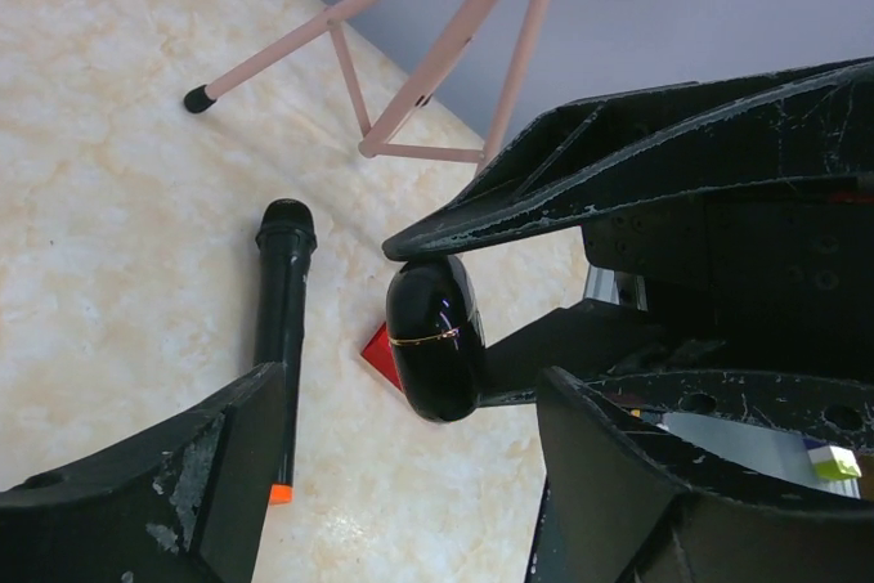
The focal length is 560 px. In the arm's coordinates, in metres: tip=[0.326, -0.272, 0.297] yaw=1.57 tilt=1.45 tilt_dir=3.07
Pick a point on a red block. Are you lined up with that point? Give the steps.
Red block: at (376, 353)
Going straight down, the gripper lands at: (406, 381)
Offset right in the picture ≈ 0.119 m (as if seen from straight overhead; perspective puts the point's pixel left of the landing spot)
Offset up in the picture ≈ 0.162 m
Picture right, in the arm's axes = (cos(yaw), sin(yaw)) = (cos(1.57), sin(1.57)) = (0.001, 1.000)
Picture up, in the arm's axes = (-sin(yaw), cos(yaw)) = (-1.000, 0.001)
Move = offset right * picture right + offset up * picture up = 0.119 * (0.001, 1.000) + 0.162 * (-1.000, 0.001) = (-0.162, 0.119) m
New position = tip + move = (0.326, -0.272) + (-0.162, 0.119) = (0.164, -0.153) m
Length of the move = sqrt((-0.162)^2 + 0.119^2) = 0.201 m
Lined up (within 0.02 m)? 0.201 >= 0.02, so no
